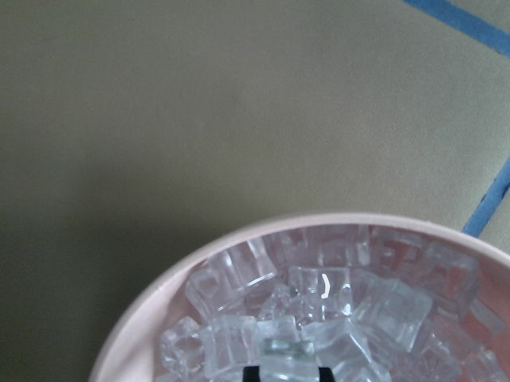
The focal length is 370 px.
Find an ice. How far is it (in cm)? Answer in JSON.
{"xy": [285, 360], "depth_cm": 15.1}
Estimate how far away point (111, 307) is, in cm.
24.1
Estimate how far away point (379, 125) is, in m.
0.210
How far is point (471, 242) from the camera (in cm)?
11.8
